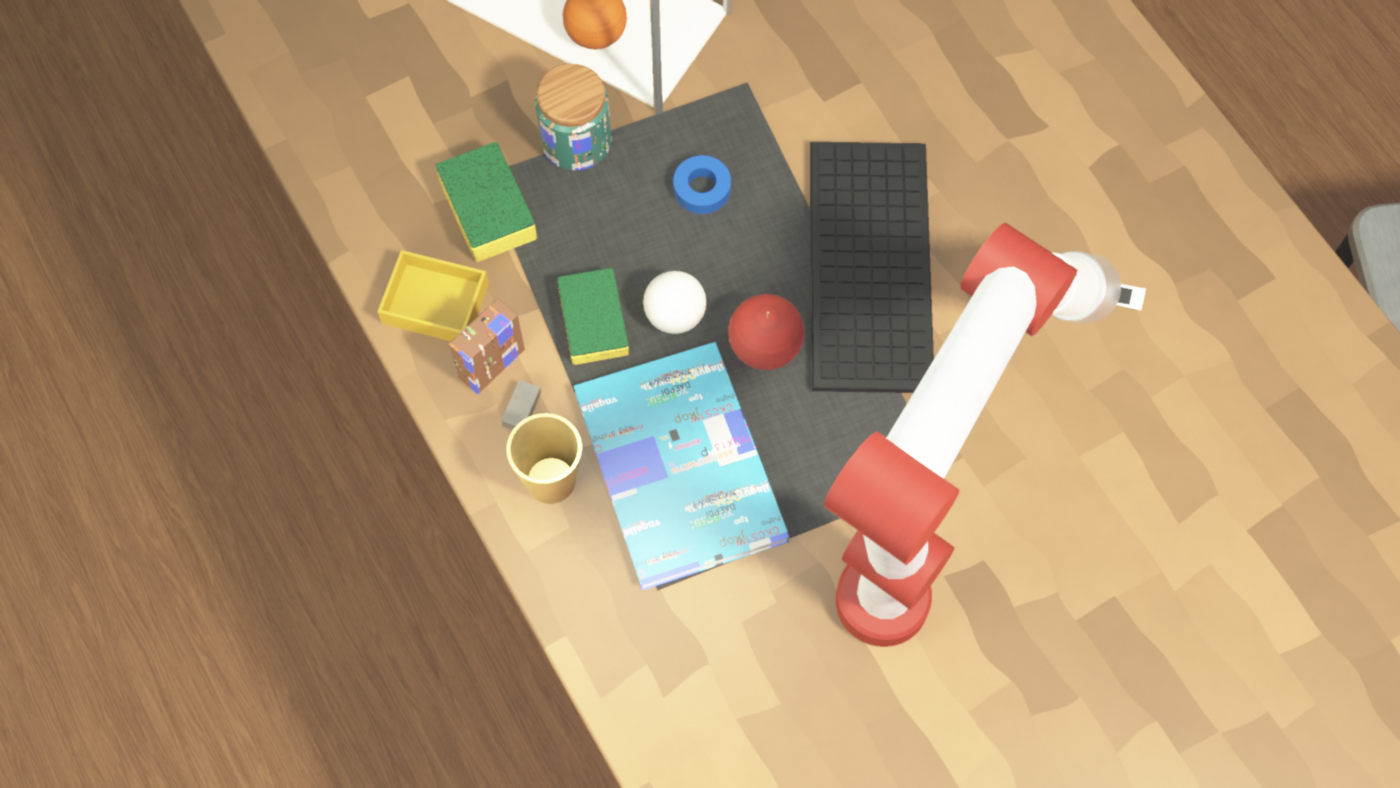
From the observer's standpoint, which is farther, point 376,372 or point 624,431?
point 376,372

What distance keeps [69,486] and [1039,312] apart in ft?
5.51

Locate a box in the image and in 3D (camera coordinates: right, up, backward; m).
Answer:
[487,346], at (-0.218, 0.049, -1.864)

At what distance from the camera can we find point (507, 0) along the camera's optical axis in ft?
6.96

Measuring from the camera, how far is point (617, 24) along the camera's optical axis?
2.05m

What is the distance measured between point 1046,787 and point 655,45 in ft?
2.84

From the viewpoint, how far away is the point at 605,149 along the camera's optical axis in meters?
2.03

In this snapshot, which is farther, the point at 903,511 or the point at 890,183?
the point at 890,183

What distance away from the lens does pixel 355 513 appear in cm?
270.2

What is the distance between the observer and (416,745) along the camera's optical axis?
8.422ft

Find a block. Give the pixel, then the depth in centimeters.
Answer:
[521,404], 191.1 centimeters

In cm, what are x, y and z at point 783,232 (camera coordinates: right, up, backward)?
(9.2, 17.9, -200.7)

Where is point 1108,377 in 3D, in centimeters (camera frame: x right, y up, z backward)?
(43.7, 1.8, -194.2)

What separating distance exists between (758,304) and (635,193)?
228mm

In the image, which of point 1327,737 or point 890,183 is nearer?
point 1327,737

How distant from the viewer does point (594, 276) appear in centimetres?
195.5

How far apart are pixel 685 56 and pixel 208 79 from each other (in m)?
1.21

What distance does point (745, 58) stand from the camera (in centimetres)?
209.8

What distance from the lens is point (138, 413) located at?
9.069ft
